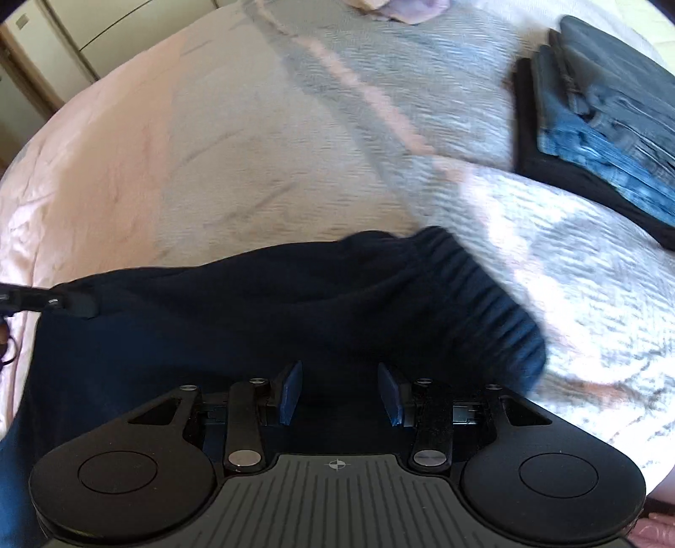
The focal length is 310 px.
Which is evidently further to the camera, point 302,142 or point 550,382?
point 302,142

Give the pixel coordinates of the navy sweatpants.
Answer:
(270, 311)

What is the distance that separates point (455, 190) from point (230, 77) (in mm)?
374

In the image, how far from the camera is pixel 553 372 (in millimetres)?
142

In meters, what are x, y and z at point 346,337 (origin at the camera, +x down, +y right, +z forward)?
(0.021, 0.007, 0.149)

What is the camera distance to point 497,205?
0.19 meters

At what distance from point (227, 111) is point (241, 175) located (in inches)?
5.50

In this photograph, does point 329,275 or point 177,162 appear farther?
point 177,162

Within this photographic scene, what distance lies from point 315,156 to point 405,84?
0.451 feet

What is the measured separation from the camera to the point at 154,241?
0.25 meters

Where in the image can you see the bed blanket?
[236,159]

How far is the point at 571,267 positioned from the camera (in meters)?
0.16

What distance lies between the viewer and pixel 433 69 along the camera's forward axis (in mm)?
268

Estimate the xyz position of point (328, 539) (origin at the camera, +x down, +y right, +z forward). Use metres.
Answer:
(0.037, -0.001, 0.037)

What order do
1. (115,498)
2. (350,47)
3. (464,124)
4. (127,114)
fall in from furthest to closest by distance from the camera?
(127,114), (350,47), (464,124), (115,498)

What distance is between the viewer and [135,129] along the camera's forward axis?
1.236 ft

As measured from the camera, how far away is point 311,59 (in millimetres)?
323

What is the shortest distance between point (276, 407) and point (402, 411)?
3.8 centimetres

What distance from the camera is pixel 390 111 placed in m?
0.25
